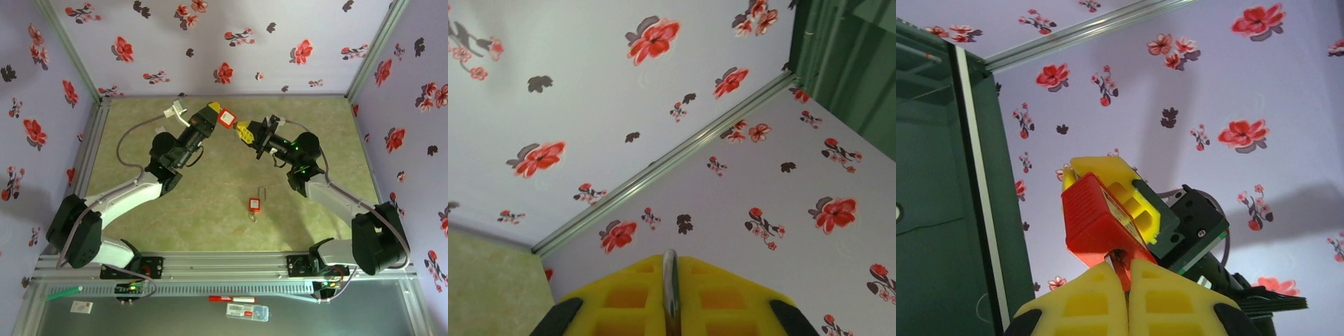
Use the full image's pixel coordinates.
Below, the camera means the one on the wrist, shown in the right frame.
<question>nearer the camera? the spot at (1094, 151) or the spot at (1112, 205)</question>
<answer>spot at (1112, 205)</answer>
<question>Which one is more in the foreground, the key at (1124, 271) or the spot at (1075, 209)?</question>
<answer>key at (1124, 271)</answer>
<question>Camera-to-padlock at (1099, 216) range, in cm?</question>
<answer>9.8</answer>
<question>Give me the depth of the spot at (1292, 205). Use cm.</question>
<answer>65.9</answer>
